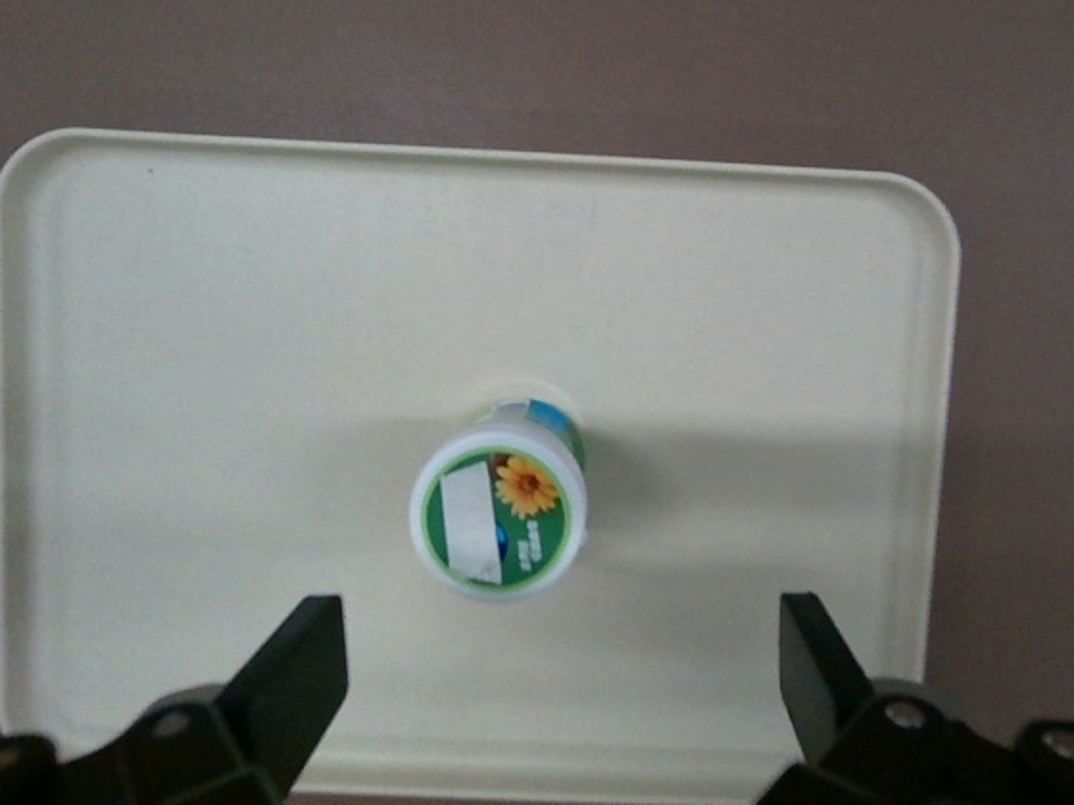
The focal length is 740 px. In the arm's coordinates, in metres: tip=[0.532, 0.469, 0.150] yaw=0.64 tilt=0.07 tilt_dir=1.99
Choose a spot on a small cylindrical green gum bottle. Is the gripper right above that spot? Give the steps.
Small cylindrical green gum bottle: pixel (500, 506)
Where the gripper would land: (577, 508)
Gap right in the image ≈ -0.024 m
Gap up in the image ≈ 0.002 m
Image right, in the arm's axes = (cos(yaw), sin(yaw)) = (cos(0.64), sin(0.64)) = (0.802, 0.597)
Image up, in the arm's axes = (-sin(yaw), cos(yaw)) = (-0.597, 0.802)
Move = gap right × image right + gap up × image up = -0.024 × (0.802, 0.597) + 0.002 × (-0.597, 0.802) = (-0.020, -0.013) m
Target = tip + move = (0.532, 0.469) + (-0.020, -0.013) = (0.512, 0.456) m
Distance to move = √((-0.020)² + (-0.013)²) = 0.024 m
Lined up (within 0.02 m)? 0.024 ≥ 0.02, so no
